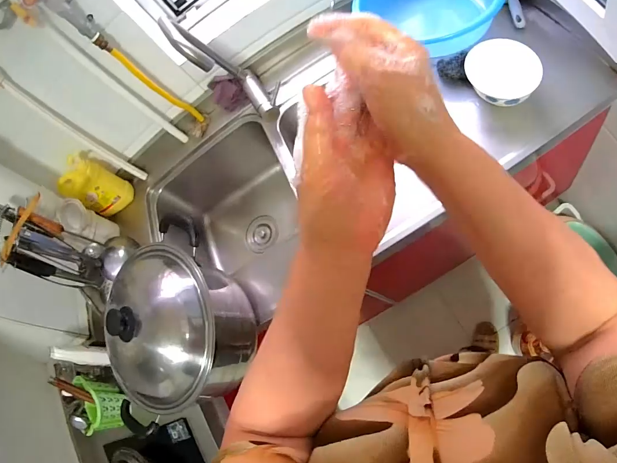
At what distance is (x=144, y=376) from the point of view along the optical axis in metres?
0.51

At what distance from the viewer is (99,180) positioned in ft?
2.79

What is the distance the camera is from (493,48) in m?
0.52

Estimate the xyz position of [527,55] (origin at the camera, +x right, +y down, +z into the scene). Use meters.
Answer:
(0.376, -0.311, 0.487)

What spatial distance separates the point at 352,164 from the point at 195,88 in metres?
0.76

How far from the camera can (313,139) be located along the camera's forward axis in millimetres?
219

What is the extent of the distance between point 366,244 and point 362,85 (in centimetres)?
10.9

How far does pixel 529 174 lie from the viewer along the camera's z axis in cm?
106.7

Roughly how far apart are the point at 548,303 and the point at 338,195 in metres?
0.17

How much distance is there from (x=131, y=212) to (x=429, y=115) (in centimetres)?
93.8

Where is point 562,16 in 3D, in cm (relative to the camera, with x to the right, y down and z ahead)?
(55.3, -48.5, 54.3)

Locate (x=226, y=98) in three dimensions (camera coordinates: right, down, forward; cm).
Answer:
(-21.3, -32.6, 83.6)

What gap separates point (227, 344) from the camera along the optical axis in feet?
1.75

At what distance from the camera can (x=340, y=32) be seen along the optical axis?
0.23 m

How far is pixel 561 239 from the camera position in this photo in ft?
0.67

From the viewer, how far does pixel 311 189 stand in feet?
0.74
